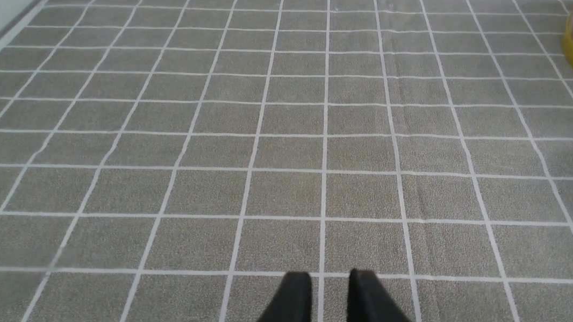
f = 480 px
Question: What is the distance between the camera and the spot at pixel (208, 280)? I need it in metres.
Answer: It's 0.257 metres away.

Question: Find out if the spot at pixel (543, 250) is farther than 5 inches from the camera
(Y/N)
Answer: Y

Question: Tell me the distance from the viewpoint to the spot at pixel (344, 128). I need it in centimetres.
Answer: The camera is 35.0 centimetres from the spot at pixel (344, 128).

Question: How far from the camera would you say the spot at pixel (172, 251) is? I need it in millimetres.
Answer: Maybe 273 millimetres.

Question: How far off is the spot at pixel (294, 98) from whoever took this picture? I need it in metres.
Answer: Around 0.381 metres.

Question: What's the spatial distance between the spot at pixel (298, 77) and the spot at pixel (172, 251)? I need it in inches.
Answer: Straight line: 7.6 inches.

